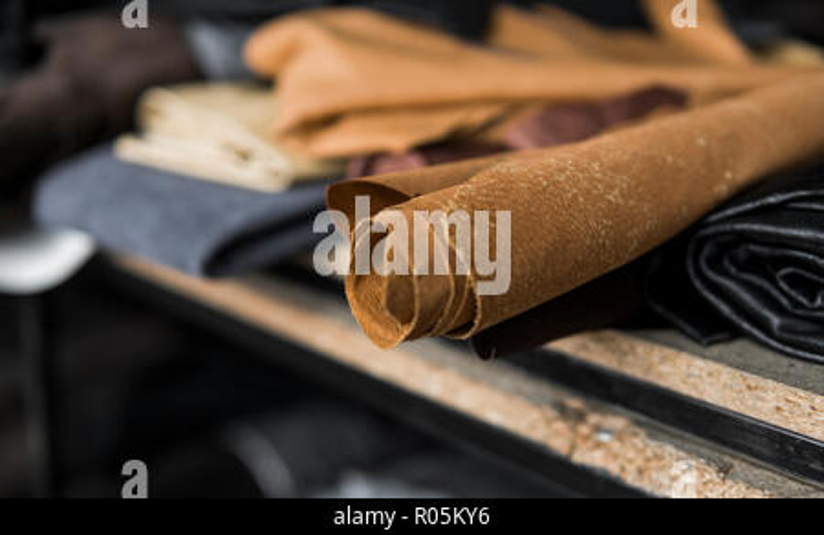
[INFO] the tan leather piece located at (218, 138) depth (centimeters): 113.9
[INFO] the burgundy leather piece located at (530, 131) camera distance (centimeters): 104.1
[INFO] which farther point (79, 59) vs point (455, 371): point (79, 59)
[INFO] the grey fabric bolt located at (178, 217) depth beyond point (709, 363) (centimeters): 21.2
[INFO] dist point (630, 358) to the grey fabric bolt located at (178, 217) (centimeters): 43.2
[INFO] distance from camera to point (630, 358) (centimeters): 86.3
